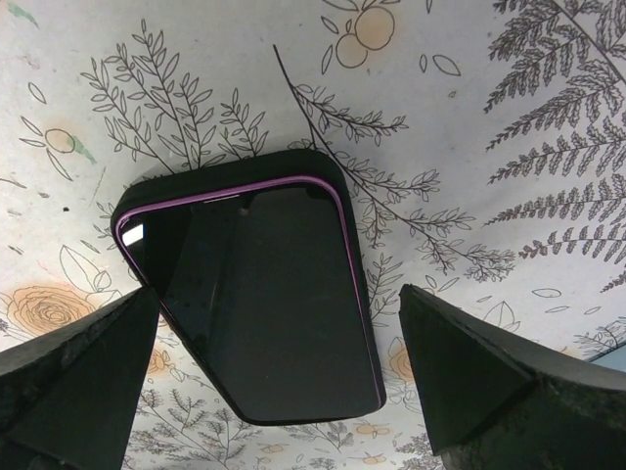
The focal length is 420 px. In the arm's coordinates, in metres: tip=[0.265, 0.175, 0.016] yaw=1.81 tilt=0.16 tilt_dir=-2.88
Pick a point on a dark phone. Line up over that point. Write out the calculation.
Dark phone: pixel (262, 304)
Spot straight below the gripper: (277, 289)
Offset right in the image ≈ -0.006 m
Offset up in the image ≈ -0.008 m
Image right, in the arm's axes = (cos(yaw), sin(yaw)) = (cos(1.81), sin(1.81)) = (-0.237, 0.972)
Image up, in the arm's axes = (-sin(yaw), cos(yaw)) = (-0.972, -0.237)
Move = offset right * image right + offset up * image up = -0.006 * (-0.237, 0.972) + (-0.008) * (-0.972, -0.237) = (0.009, -0.004) m
Goal = tip + move = (0.265, 0.175) + (0.009, -0.004) = (0.274, 0.171) m
Length of the move = sqrt(0.009^2 + (-0.004)^2) = 0.010 m
Lined up to begin with (within 0.02 m)? 0.010 < 0.02, so yes
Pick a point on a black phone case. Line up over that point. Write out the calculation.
Black phone case: pixel (155, 196)
Spot straight below the gripper: (277, 289)
Offset right in the image ≈ -0.037 m
Offset up in the image ≈ 0.039 m
Image right, in the arm's axes = (cos(yaw), sin(yaw)) = (cos(1.81), sin(1.81)) = (-0.237, 0.972)
Image up, in the arm's axes = (-sin(yaw), cos(yaw)) = (-0.972, -0.237)
Move = offset right * image right + offset up * image up = -0.037 * (-0.237, 0.972) + 0.039 * (-0.972, -0.237) = (-0.029, -0.045) m
Goal = tip + move = (0.265, 0.175) + (-0.029, -0.045) = (0.236, 0.130) m
Length of the move = sqrt((-0.029)^2 + (-0.045)^2) = 0.054 m
Lined up to begin with (within 0.02 m)? 0.054 >= 0.02, so no
